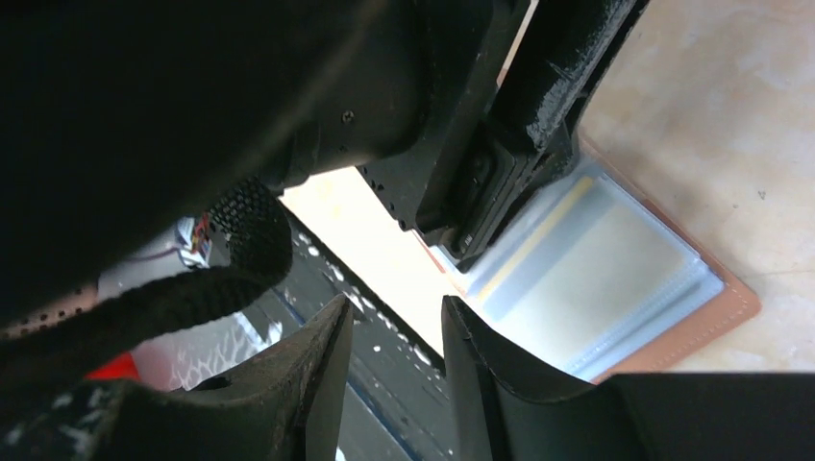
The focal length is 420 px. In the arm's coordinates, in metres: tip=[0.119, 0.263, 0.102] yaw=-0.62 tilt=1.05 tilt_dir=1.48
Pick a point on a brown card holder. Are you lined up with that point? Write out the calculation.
Brown card holder: at (734, 306)
Spot straight below the gripper: (514, 269)
Offset right in the image ≈ 0.093 m
Offset up in the image ≈ -0.008 m
Image right, in the arm's axes = (cos(yaw), sin(yaw)) = (cos(-0.62), sin(-0.62)) = (0.814, -0.581)
Image up, in the arm's axes = (-sin(yaw), cos(yaw)) = (0.581, 0.814)
Move = offset right × image right + offset up × image up = 0.093 × (0.814, -0.581) + (-0.008) × (0.581, 0.814) = (0.071, -0.061) m
Target = tip + move = (0.119, 0.263) + (0.071, -0.061) = (0.190, 0.202) m
Length of the move = √(0.071² + (-0.061)²) = 0.094 m
Lined up (within 0.02 m)? 0.094 ≥ 0.02, so no
